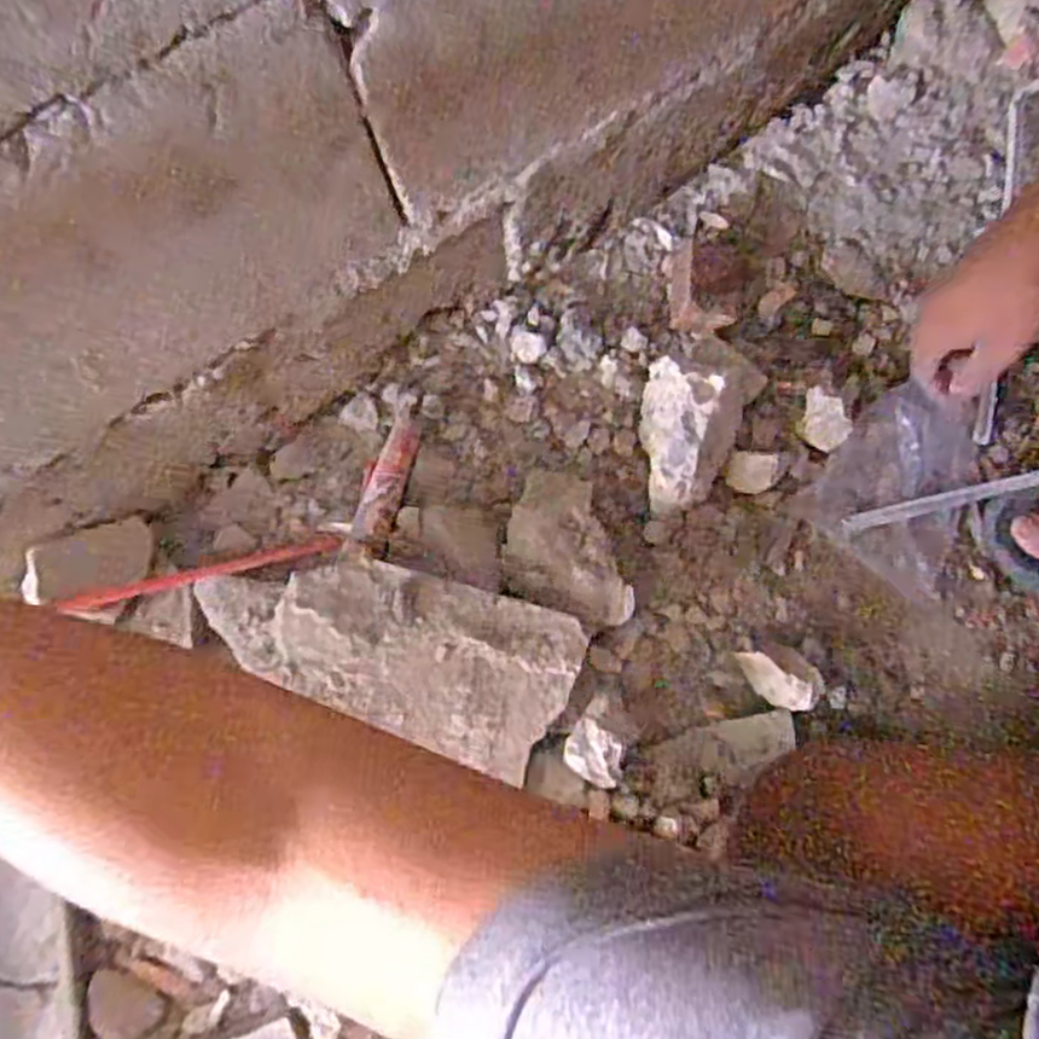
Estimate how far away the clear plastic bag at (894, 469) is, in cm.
63.4
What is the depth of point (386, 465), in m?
0.614
